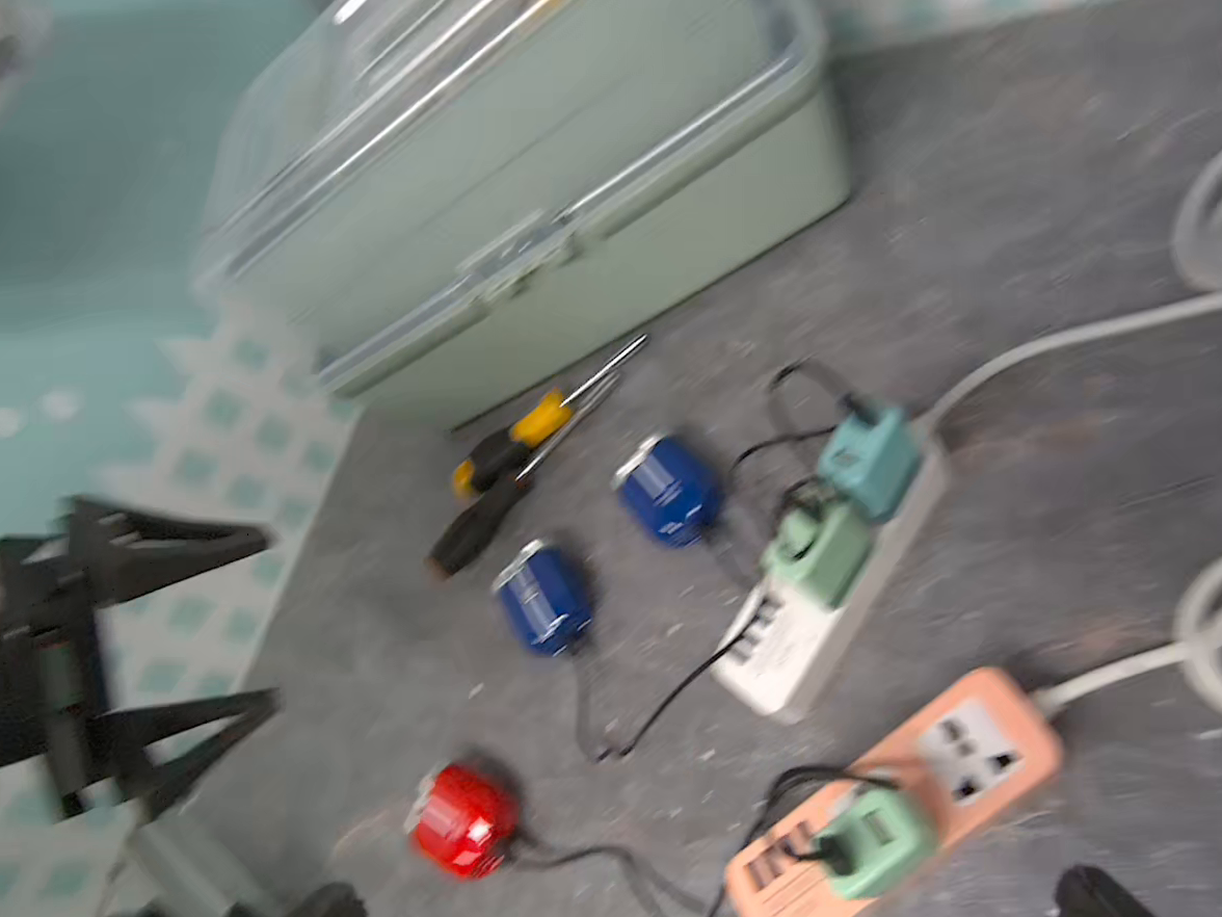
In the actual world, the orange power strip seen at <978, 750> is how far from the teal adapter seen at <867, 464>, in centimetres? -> 13 cm
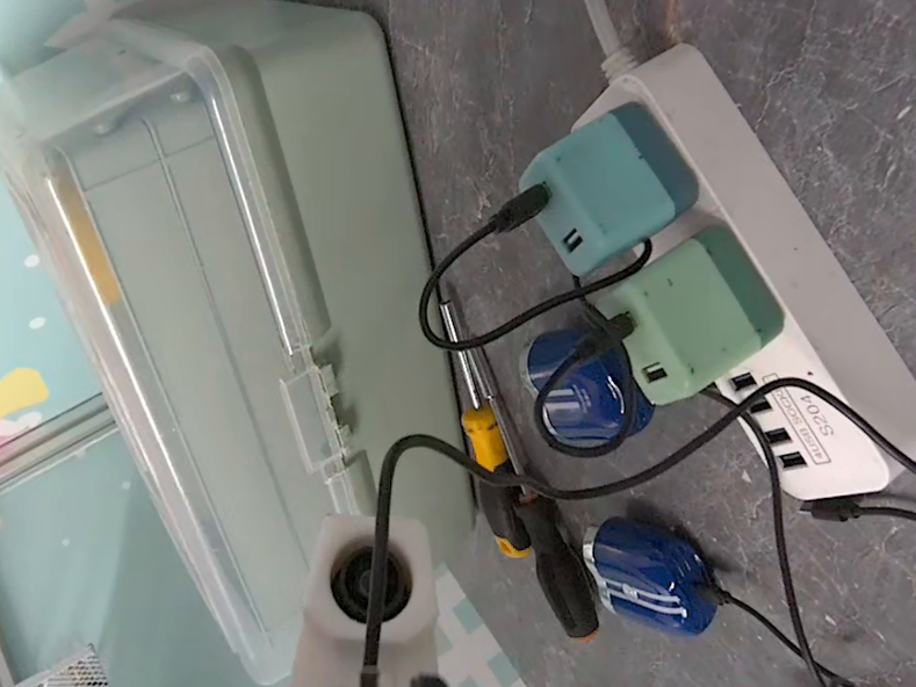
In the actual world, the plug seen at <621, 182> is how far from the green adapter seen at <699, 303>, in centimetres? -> 4 cm
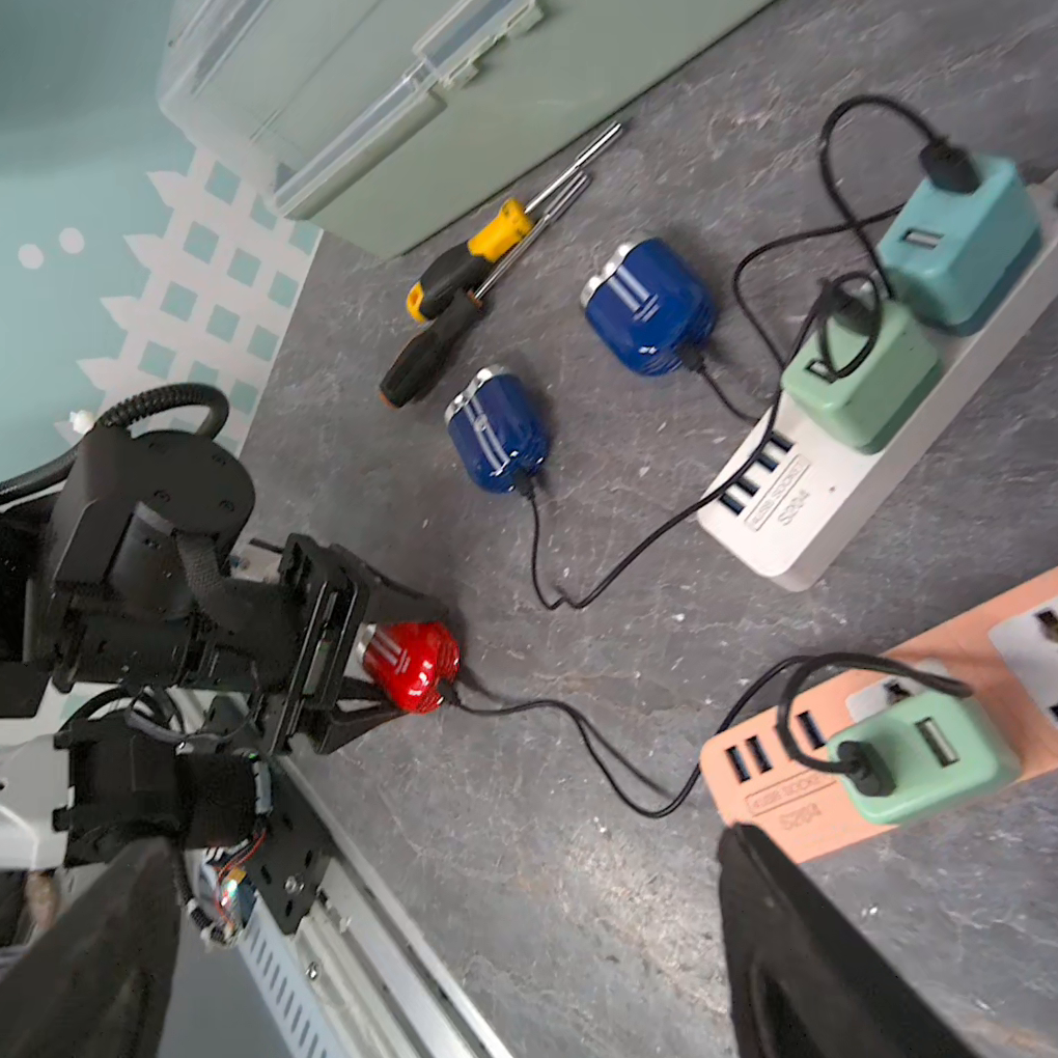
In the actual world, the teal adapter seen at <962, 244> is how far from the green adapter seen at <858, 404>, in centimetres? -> 5 cm
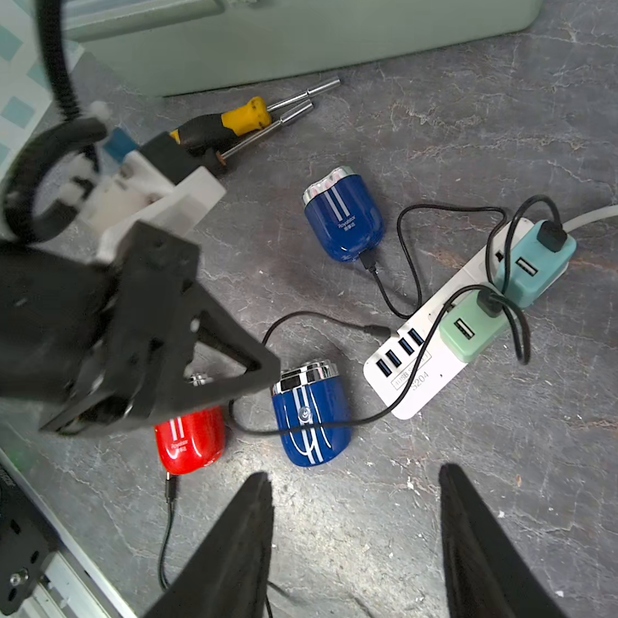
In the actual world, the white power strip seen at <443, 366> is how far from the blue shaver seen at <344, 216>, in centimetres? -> 13 cm
